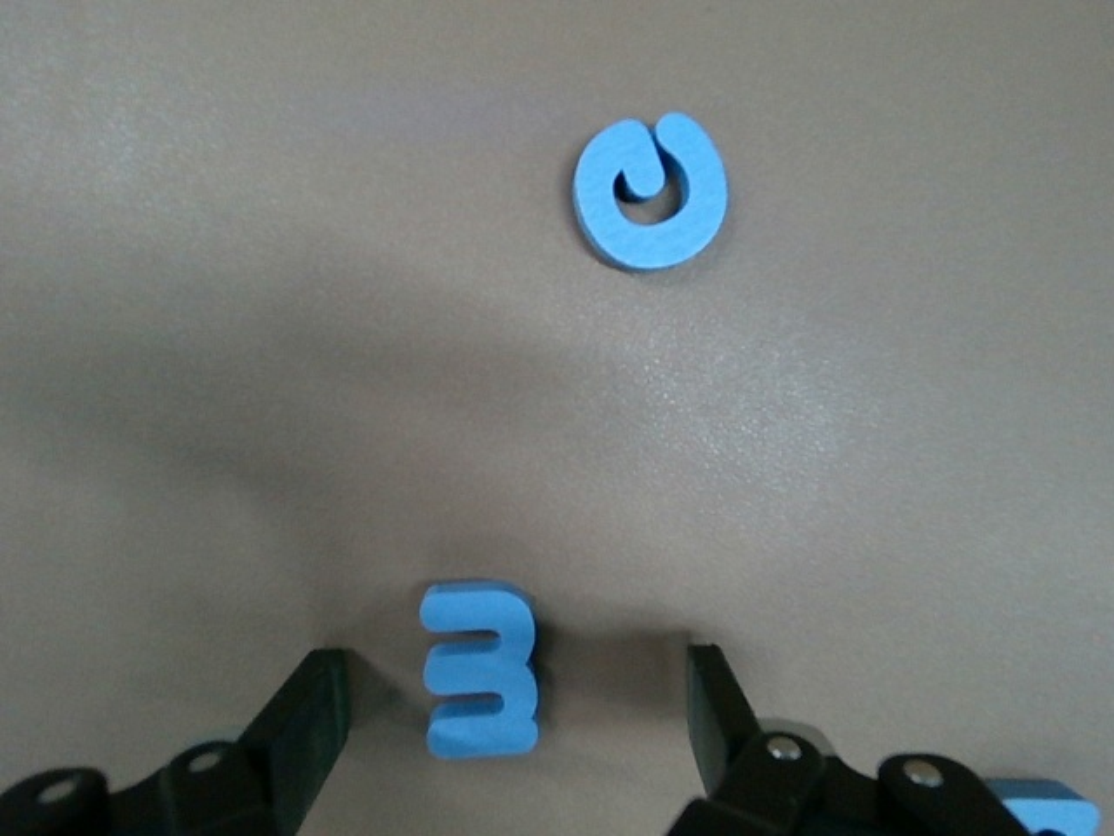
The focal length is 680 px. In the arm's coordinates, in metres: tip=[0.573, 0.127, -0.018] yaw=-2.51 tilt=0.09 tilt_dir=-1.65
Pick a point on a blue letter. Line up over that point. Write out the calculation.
Blue letter: pixel (479, 695)
Spot straight below the gripper: (516, 666)
Error right in the image ≈ -0.008 m
Error up in the image ≈ 0.000 m
Image right, in the arm's axes = (cos(yaw), sin(yaw)) = (cos(-2.51), sin(-2.51)) = (-0.807, -0.590)
Image up, in the arm's axes = (-sin(yaw), cos(yaw)) = (0.590, -0.807)
Move = error right × image right + error up × image up = -0.008 × (-0.807, -0.590) + 0.000 × (0.590, -0.807) = (0.006, 0.005) m
Target = tip + move = (0.573, 0.127) + (0.006, 0.005) = (0.579, 0.132) m
Distance to move = √(0.006² + 0.005²) = 0.008 m
Lined up to begin with (within 0.02 m)? 0.008 < 0.02, so yes
